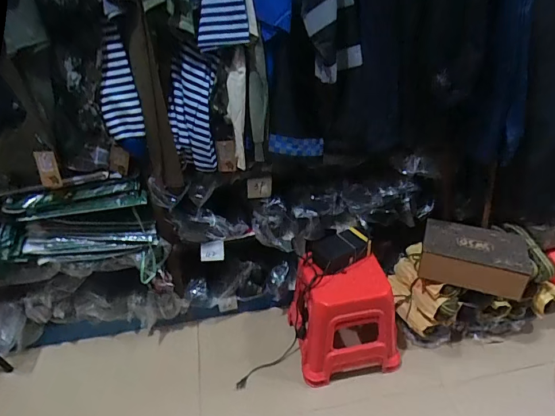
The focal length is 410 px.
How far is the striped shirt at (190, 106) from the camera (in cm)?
111.8
